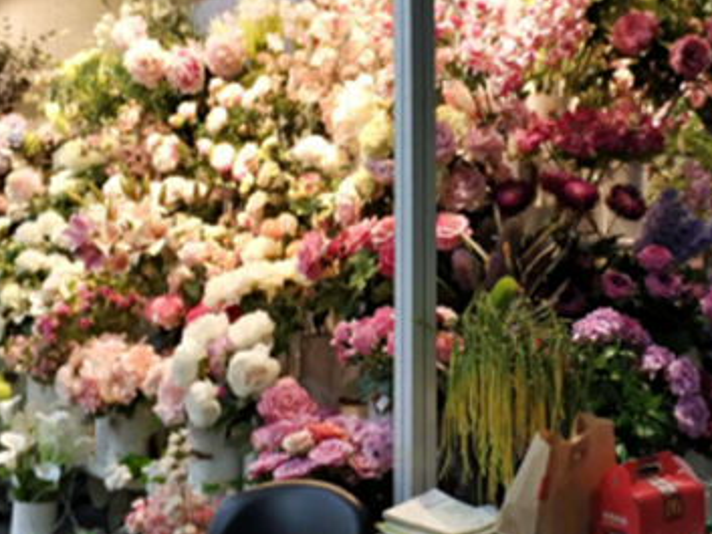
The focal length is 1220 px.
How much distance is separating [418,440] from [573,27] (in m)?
1.14

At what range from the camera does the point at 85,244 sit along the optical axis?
150 inches

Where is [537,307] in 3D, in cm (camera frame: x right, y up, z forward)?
(45, -10, 301)

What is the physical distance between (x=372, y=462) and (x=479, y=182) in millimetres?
744

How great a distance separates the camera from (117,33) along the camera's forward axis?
13.5 feet

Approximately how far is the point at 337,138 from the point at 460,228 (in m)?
0.48

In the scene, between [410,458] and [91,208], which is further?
[91,208]

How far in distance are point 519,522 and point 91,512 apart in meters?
2.71

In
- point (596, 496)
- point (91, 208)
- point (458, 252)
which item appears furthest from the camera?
point (91, 208)

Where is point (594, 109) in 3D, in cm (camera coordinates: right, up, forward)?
(63, 41, 319)

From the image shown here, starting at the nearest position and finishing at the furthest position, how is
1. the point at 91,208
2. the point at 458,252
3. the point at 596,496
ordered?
the point at 596,496 → the point at 458,252 → the point at 91,208

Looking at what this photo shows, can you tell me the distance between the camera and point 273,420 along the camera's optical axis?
10.0 ft

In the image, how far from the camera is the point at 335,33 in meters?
3.50

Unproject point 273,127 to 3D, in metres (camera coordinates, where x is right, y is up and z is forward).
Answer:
(-0.25, 0.42, 3.79)

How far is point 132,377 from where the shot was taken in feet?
12.0

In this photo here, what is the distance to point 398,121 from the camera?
2.84 meters

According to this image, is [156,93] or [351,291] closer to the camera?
[351,291]

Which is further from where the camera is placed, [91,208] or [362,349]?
[91,208]

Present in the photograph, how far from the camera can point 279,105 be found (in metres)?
3.74

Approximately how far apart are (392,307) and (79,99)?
194 cm

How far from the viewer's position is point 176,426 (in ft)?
12.2

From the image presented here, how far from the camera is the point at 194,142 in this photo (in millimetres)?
4128

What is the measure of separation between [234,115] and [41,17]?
2.65 m
